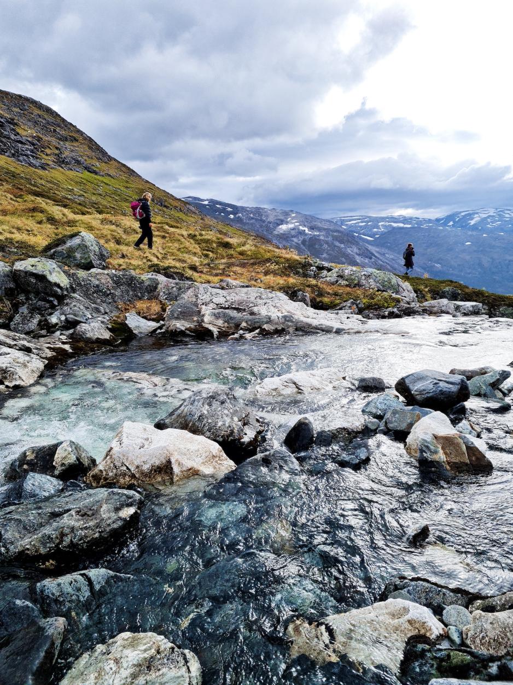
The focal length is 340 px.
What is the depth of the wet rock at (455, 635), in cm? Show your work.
Opposite edges: (453, 625), (457, 647)
Real size ≈ 24.9 cm
Apparent size = √((457 − 453)² + (647 − 625)²) = 22 px
Depth = focal length × real size / apparent size = 340 × 24.9 / 22 = 384.8 cm
